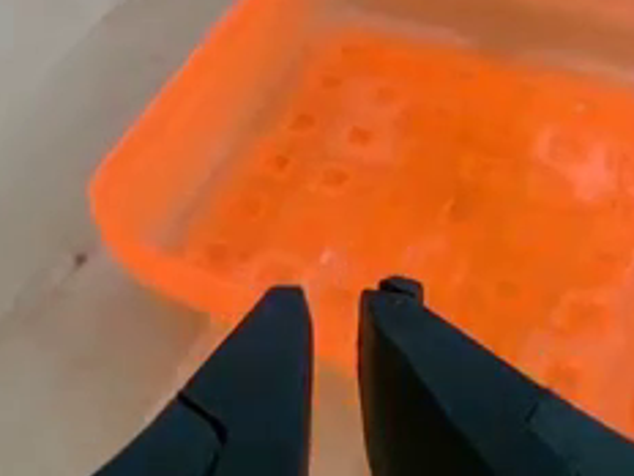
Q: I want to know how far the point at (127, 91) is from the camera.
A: Around 10.9 inches.
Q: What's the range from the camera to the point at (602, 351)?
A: Approximately 7.9 inches.
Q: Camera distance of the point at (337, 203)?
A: Looks like 9.2 inches.
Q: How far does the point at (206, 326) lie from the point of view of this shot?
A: Around 8.5 inches.
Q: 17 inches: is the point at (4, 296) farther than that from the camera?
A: No
